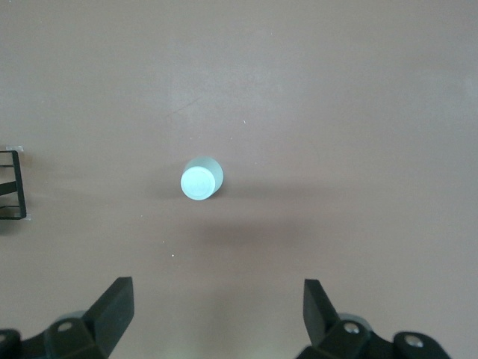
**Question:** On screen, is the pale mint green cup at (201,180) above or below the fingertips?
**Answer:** Above.

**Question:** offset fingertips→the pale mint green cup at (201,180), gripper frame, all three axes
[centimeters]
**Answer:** Left: 5.1cm, up: 2.4cm, forward: 31.2cm.

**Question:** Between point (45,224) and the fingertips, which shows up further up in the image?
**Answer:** Point (45,224).

